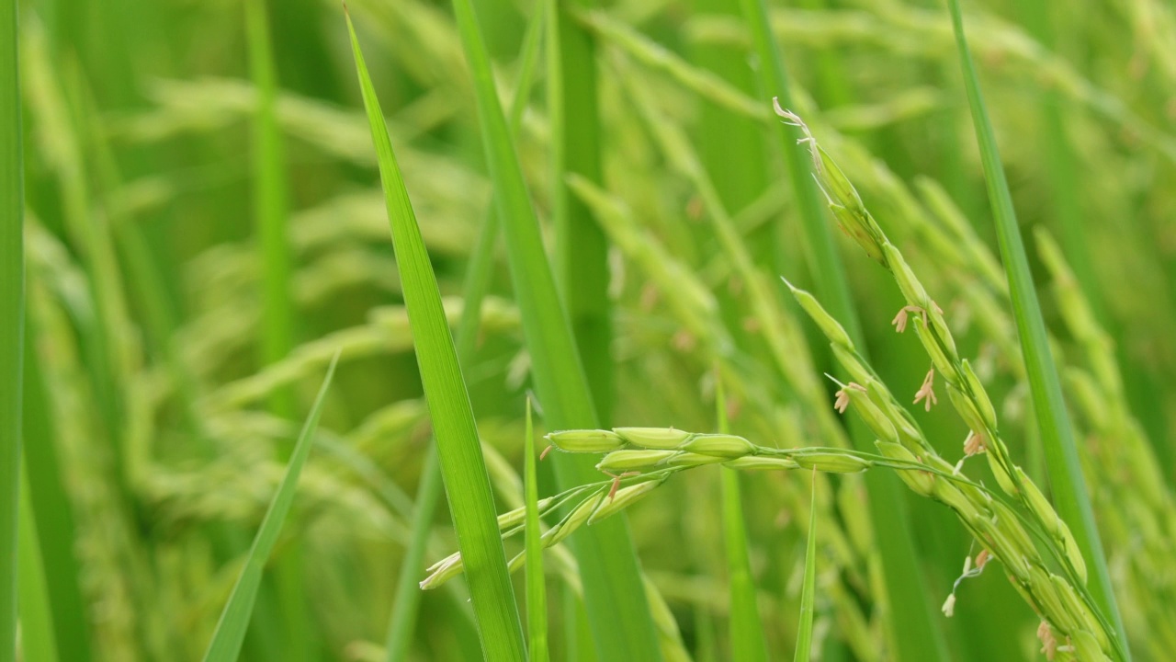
[request] From where this photo was taken, how far away is the green rice seed at (586, 440) (cm)?
[reply] 16.2
[request] What is the depth value of the slender grass blade at (446, 402) (cm)?
[reply] 16.8
[request] Depth estimate for the long green leaf at (265, 540), please. Report lengths in cm.
[reply] 19.3
